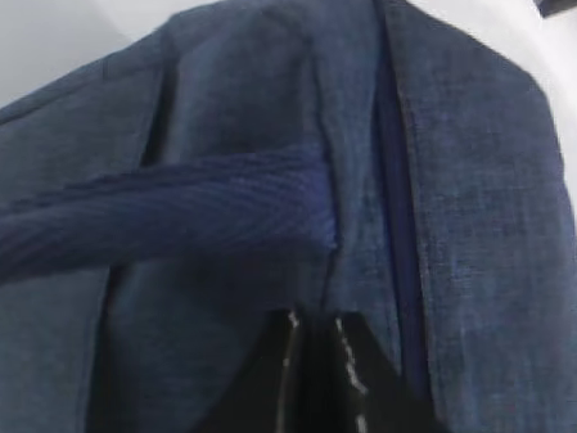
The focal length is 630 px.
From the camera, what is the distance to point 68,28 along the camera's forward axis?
0.317 meters

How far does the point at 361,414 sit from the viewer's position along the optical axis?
0.091 m

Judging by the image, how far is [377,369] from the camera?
0.336 ft

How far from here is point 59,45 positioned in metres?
0.314

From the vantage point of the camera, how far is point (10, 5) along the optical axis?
11.96 inches

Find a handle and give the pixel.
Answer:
[125,235]

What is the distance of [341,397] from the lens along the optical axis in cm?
9.8

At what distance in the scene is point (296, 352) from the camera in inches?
4.10

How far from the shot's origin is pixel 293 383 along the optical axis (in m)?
0.100
